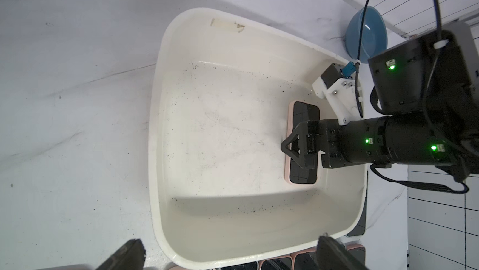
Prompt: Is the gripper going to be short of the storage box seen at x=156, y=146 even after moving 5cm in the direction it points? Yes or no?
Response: yes

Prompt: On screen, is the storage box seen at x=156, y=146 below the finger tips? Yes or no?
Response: No.

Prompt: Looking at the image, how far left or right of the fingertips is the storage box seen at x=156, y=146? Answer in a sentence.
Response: Measured sideways from the fingers, the position of the storage box seen at x=156, y=146 is 65mm to the left.

